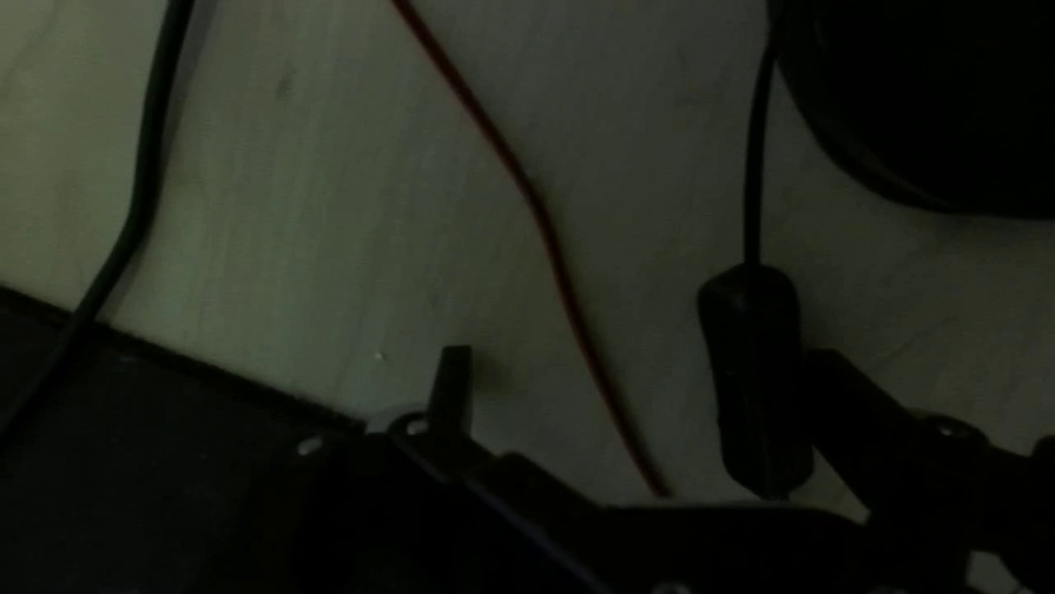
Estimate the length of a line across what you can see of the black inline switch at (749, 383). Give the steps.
Physical span ≈ 1.9 cm
Edge pixels: (716, 389), (799, 375)
Span in the image = √((799 - 716)² + (389 - 375)²) = 84 px
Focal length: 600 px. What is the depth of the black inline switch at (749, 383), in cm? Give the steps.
Distance from the camera = focal length · physical span / span in the image = 600 · 1.9 / 84 = 13.6 cm
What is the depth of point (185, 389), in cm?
15.8
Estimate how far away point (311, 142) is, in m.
0.139
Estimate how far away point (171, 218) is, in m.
0.145
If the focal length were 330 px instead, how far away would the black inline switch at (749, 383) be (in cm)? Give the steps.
Distance from the camera = focal length · physical span / span in the image = 330 · 1.9 / 84 = 7.5 cm
